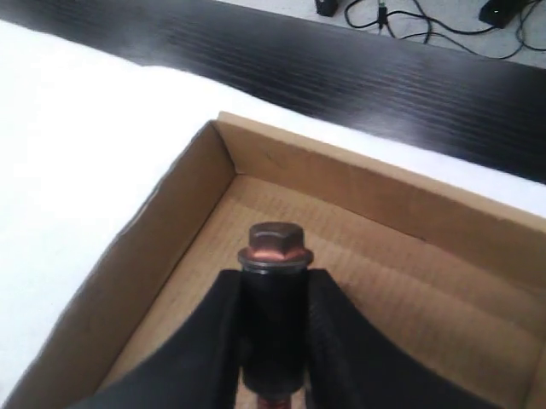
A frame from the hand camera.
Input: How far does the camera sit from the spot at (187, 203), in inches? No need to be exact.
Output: 8 in
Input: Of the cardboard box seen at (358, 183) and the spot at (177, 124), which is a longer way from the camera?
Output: The spot at (177, 124)
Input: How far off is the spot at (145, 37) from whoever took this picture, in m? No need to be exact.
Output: 0.28 m
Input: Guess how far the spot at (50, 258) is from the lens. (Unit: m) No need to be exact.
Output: 0.22 m
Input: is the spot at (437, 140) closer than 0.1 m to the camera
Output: No
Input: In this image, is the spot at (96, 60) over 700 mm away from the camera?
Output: No
